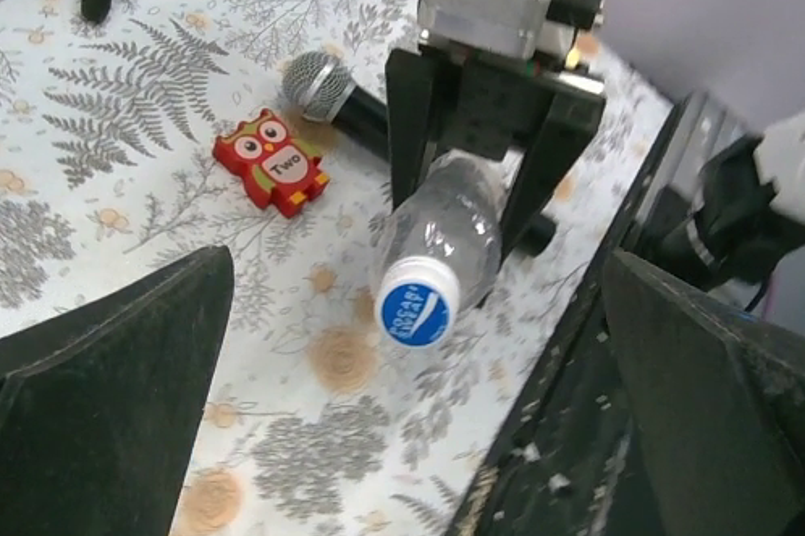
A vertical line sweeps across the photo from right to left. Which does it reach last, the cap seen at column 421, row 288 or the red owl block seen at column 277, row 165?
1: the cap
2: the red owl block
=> 2
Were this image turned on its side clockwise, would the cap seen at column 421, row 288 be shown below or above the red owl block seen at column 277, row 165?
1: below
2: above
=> 1
